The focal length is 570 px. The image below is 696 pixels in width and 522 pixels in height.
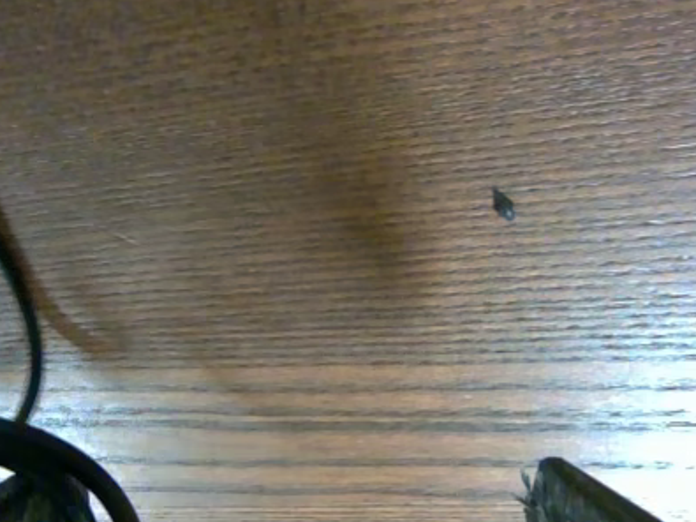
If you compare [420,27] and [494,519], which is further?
[494,519]

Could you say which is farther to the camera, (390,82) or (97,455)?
(97,455)

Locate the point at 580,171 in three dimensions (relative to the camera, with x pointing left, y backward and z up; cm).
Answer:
(-4.5, -11.4, 1.7)

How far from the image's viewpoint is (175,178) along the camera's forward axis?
0.400 ft

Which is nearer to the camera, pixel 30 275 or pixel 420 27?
pixel 420 27

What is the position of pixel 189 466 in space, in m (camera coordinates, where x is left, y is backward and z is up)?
(0.041, -0.145, -0.053)

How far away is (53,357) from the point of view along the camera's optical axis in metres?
0.139

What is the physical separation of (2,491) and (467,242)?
9.2 cm

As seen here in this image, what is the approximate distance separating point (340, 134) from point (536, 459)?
0.086 meters

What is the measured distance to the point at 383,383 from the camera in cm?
13.2

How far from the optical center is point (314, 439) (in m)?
0.139

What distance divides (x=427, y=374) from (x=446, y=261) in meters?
0.027

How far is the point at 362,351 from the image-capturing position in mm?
130

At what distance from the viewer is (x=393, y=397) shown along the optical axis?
13.3 centimetres

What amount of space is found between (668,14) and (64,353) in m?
0.148

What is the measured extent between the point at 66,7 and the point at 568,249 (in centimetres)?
11.3

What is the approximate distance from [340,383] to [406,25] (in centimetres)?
7.8

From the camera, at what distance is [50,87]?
11.8 centimetres

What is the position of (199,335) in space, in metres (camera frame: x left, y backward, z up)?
(0.035, -0.133, -0.018)

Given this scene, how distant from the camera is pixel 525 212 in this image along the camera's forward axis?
11.7cm

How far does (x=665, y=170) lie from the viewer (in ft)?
0.368
